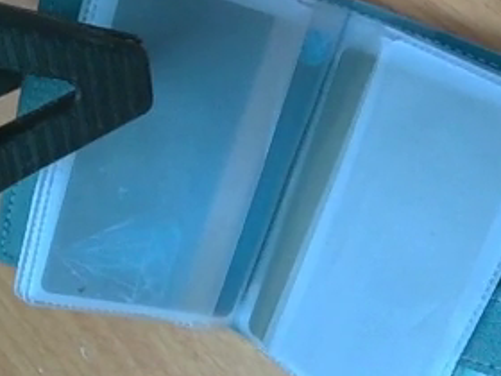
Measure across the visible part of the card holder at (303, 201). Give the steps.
True span: about 9.6 cm
Edge pixels: (253, 338), (375, 9)
Span in the image = sqrt((375 - 253)^2 + (338 - 9)^2) = 351 px
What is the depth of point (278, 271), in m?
0.19
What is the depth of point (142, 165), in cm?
17.3
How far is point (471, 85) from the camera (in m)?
0.16
